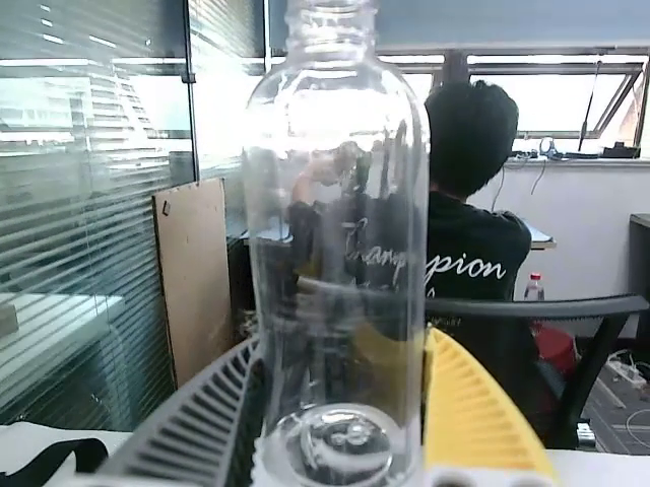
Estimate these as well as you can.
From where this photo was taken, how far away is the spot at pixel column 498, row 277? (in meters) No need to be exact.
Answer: 0.79 meters
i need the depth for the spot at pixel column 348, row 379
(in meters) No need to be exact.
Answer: 0.11 meters
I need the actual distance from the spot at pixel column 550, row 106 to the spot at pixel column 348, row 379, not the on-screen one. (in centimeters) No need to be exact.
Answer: 292 centimeters
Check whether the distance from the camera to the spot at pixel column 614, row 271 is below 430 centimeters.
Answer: yes
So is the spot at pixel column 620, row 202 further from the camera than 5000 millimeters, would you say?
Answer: no
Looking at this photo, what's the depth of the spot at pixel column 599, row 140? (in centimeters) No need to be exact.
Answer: 265 centimeters
